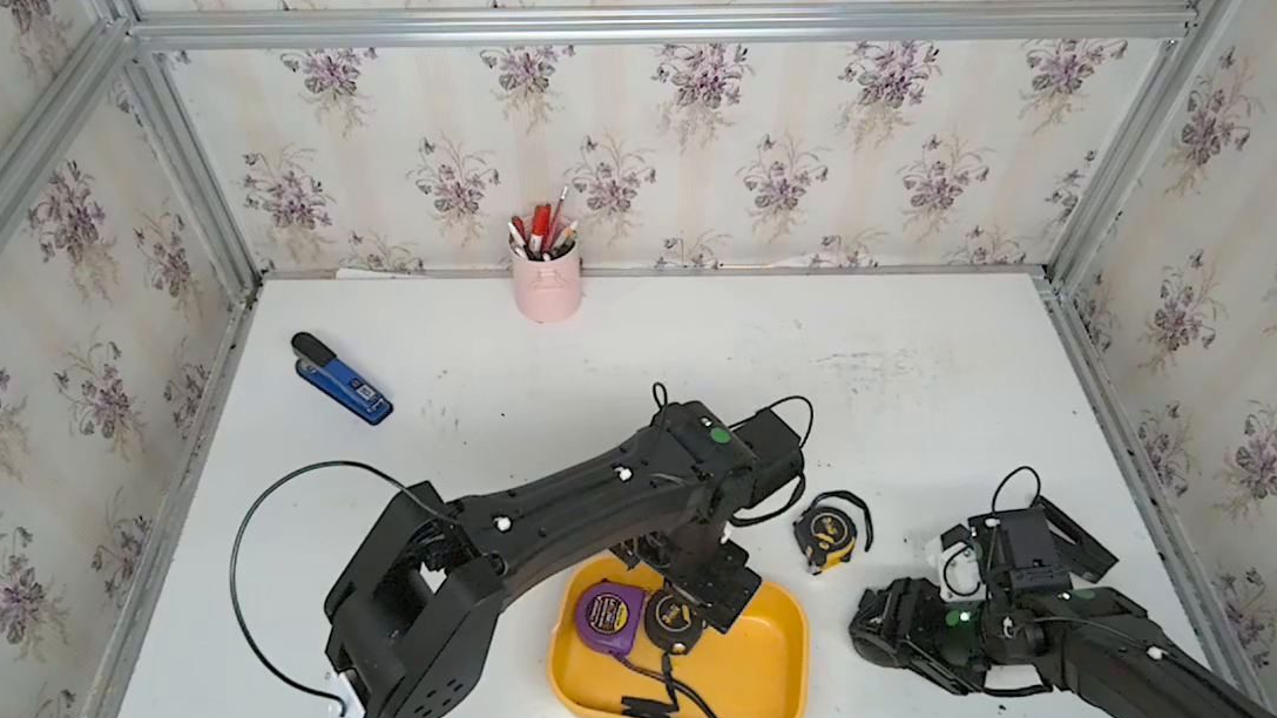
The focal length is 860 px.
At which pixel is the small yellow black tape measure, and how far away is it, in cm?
(825, 533), 93.9 cm
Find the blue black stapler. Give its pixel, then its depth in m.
(318, 365), 1.068 m
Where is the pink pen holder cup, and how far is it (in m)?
(545, 291), 1.121 m
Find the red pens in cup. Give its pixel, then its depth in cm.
(541, 237), 113.3 cm
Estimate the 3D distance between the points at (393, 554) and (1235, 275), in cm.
95.1
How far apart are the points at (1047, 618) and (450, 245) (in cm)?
88.9
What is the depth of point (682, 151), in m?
1.130
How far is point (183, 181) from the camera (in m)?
1.099
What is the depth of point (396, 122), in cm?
108.6
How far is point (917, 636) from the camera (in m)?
0.773
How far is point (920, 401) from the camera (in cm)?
109.4
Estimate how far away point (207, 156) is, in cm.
109.9
